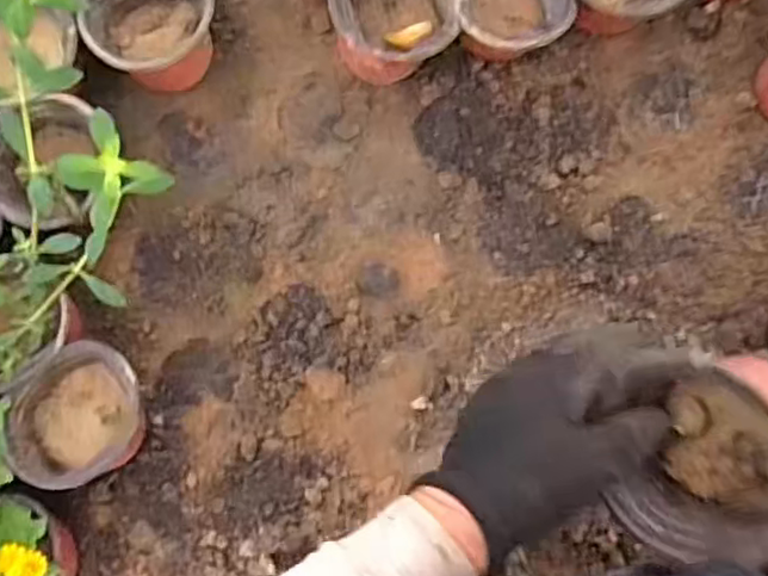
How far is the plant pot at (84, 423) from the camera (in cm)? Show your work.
Edge pixels: (77, 340), (77, 489)
Actual size ≈ 11.0 cm
Size in pixels = 489 − 340 = 149 px
Focal length ≈ 750 px
Distance = focal length × actual size / size in pixels = 750 × 11.0 / 149 = 55.4 cm
